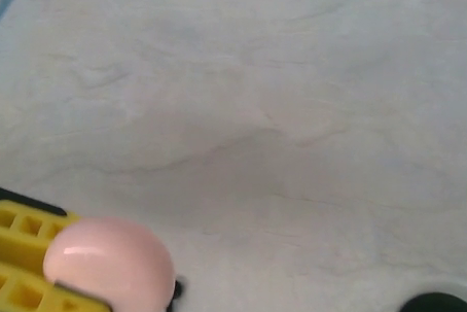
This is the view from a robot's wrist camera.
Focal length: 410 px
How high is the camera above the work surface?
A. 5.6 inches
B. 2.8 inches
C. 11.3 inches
C.
